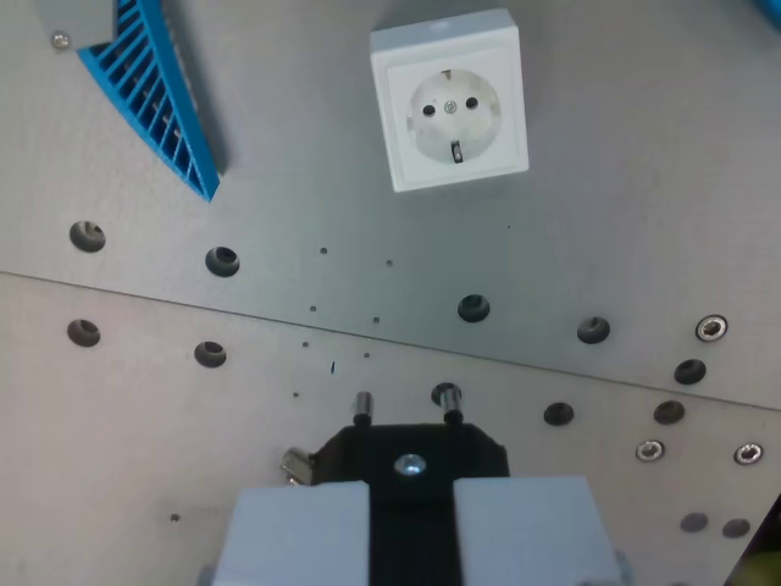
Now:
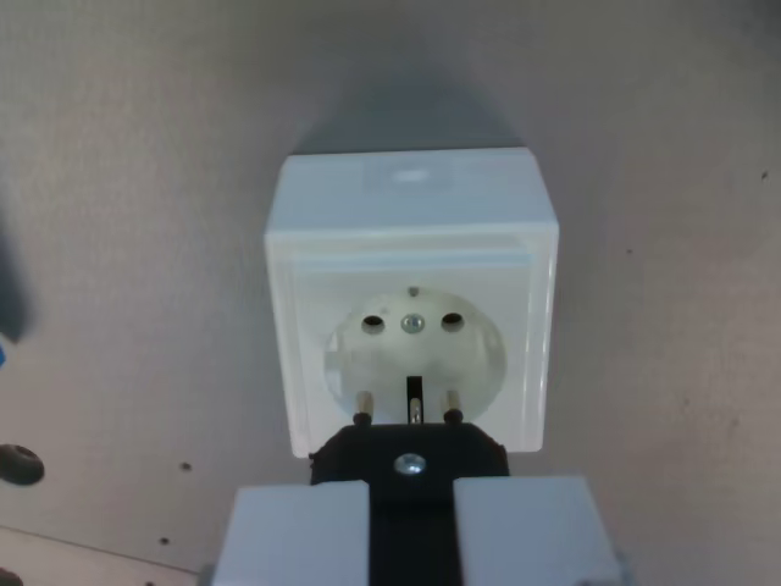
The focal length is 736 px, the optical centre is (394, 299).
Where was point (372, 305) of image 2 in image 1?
[428, 96]
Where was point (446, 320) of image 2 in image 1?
[468, 103]
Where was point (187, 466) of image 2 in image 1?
[324, 250]
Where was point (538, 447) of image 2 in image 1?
[526, 168]
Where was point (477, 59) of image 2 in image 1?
out of view
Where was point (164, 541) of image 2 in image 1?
[313, 308]
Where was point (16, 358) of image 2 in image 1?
[223, 185]
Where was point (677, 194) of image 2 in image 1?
[593, 25]
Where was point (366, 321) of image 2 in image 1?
[425, 110]
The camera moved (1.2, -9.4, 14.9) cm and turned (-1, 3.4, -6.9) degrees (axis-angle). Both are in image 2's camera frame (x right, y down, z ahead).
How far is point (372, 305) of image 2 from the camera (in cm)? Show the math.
Match in image 1: (428, 96)
Lens distortion: small
Without the rotation = (428, 96) rotated by (1, -3.4, 6.9) degrees = (409, 86)
Parallax in y = 86 - 305 = -219 px
Pixels from centre = 86 - 299 = -213 px
Depth = (focal length × move down - pixels from centre × move ahead) / parallax = (736 × (-9.4) - (-213) × 14.9) / (-219) = (-6918.4 - (-3173.7)) / (-219) = -3744.7 / (-219) = 17.1 cm
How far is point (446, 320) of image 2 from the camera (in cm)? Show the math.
Match in image 1: (468, 103)
Lens distortion: small
Without the rotation = (468, 103) rotated by (1, -3.4, 6.9) degrees = (448, 98)
Parallax in y = 98 - 320 = -222 px
Pixels from centre = 98 - 299 = -201 px
Depth = (focal length × move down - pixels from centre × move ahead) / parallax = (736 × (-9.4) - (-201) × 14.9) / (-222) = (-6918.4 - (-2994.9)) / (-222) = -3923.5 / (-222) = 17.7 cm
